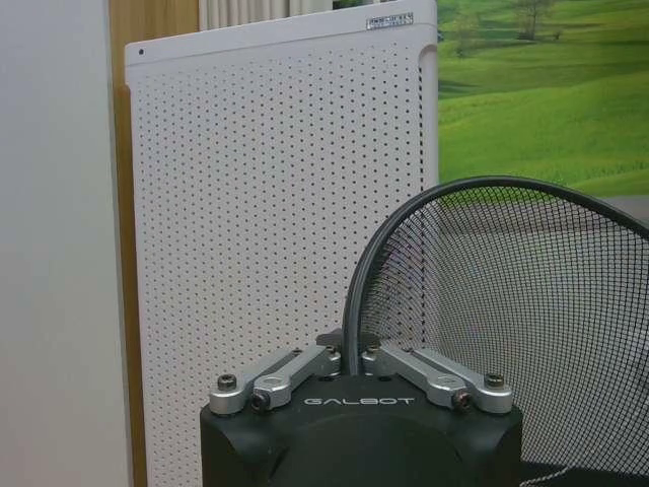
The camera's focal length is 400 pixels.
whether pixel (373, 177) is farther from the viewer than pixel (96, 190)
True or false?
false
whether pixel (224, 134) is farther from the viewer than pixel (551, 138)
True or false?
false
whether pixel (394, 15) is farther from the viewer than pixel (520, 81)
True or false?
false
